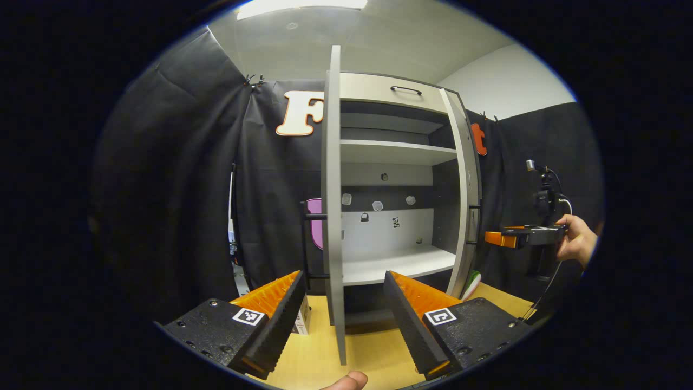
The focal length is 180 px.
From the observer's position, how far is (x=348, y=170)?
0.705 m

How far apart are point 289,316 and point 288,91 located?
1.010m

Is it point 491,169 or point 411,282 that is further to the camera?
point 491,169

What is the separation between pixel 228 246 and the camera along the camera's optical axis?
610 millimetres

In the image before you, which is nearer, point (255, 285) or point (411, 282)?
point (411, 282)

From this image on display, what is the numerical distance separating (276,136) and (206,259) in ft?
2.294

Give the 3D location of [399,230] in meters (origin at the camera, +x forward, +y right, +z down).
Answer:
(0.721, 0.234, 0.162)

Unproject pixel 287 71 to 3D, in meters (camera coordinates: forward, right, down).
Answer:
(1.277, -0.610, -1.504)

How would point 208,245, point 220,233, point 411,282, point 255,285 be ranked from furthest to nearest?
point 255,285, point 220,233, point 208,245, point 411,282

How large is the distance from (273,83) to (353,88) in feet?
2.039

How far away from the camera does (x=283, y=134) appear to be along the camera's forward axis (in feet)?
2.358

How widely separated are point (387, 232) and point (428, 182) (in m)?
0.324

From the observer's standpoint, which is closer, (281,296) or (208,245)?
(281,296)

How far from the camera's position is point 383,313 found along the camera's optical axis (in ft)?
1.577

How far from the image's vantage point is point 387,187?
2.357 ft

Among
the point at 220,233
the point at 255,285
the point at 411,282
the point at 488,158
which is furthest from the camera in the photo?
the point at 488,158

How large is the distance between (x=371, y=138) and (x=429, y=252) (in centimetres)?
61.8

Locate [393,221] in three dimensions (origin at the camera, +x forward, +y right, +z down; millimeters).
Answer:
(718, 207, 117)

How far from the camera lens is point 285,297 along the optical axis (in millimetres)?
94

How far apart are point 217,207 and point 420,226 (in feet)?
2.961

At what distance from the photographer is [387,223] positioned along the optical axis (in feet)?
2.345

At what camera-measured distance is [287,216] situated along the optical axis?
0.752 metres

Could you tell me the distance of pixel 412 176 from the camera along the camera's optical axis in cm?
73.3
